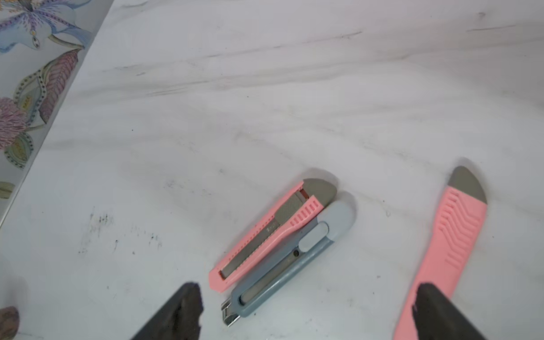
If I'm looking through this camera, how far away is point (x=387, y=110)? Approx. 11 inches.
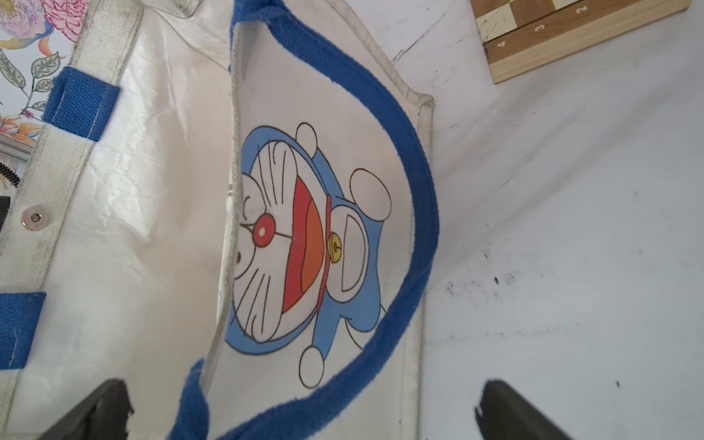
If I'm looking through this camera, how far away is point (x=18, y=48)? Approx. 22 inches.
